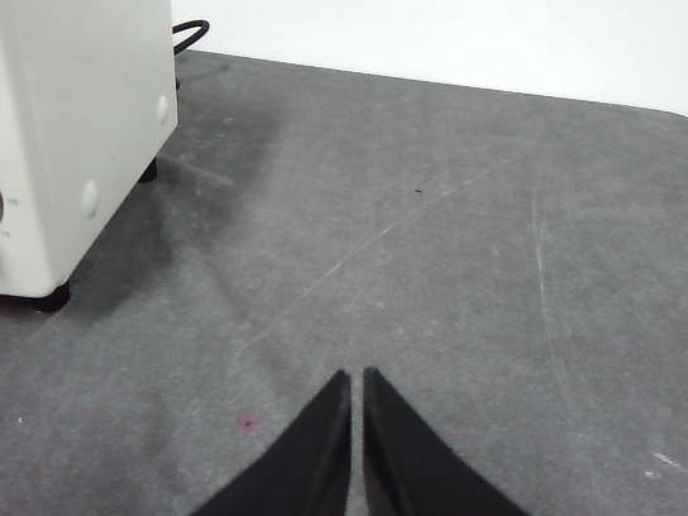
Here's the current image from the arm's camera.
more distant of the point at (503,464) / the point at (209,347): point at (209,347)
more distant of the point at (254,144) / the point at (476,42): point at (476,42)
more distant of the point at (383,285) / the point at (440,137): point at (440,137)
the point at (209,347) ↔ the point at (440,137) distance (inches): 13.7
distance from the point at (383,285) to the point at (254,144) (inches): 8.2
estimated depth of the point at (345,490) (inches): 4.3
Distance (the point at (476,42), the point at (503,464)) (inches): 21.1
